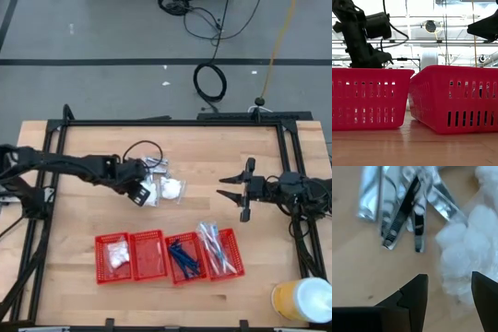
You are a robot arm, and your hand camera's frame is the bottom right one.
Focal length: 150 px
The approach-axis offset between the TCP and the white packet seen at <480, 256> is 3 cm.
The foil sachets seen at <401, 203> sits 8 cm from the gripper's fingertips.
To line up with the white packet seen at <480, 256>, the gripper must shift right.
